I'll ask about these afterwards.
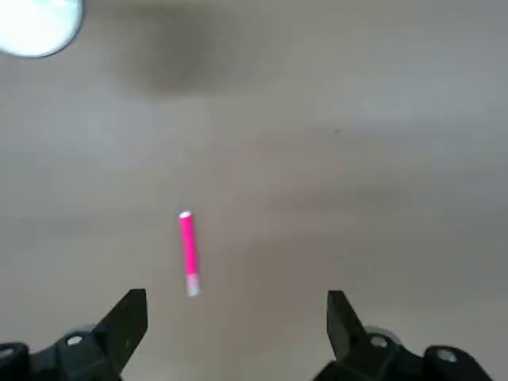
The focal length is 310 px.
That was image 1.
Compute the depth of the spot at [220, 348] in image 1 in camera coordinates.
About 0.507 m.
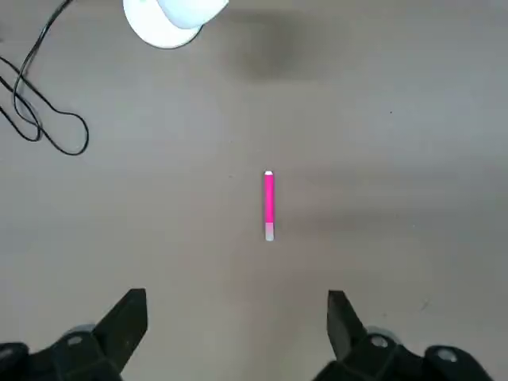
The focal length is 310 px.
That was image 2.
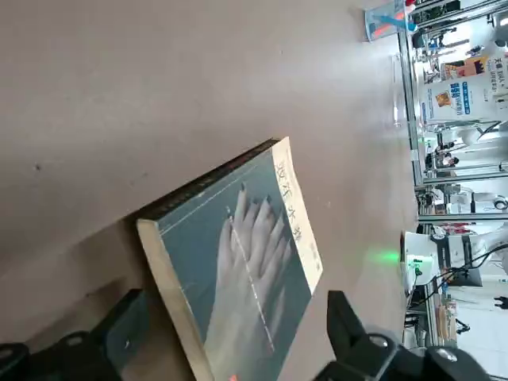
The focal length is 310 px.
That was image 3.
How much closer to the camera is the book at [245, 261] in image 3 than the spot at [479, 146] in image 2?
0.357 m.
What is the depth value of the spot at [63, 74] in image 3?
About 0.147 m.
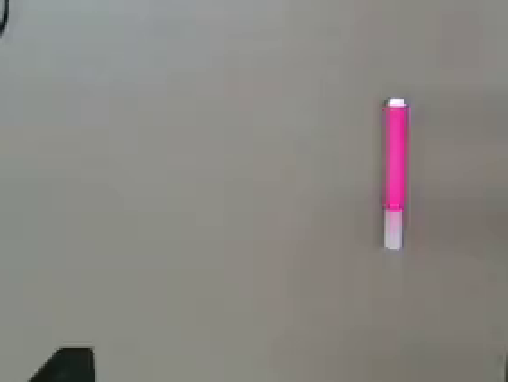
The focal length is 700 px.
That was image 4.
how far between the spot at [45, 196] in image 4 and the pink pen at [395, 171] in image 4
About 0.308 m.
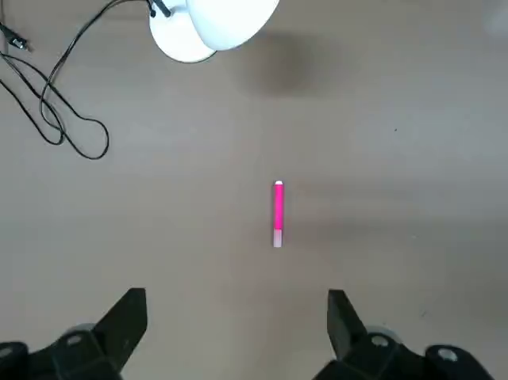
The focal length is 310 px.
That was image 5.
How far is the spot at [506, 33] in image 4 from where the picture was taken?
About 0.565 m.
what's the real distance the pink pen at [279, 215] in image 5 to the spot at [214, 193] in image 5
About 0.134 m.
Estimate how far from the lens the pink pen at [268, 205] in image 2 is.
About 0.583 m.
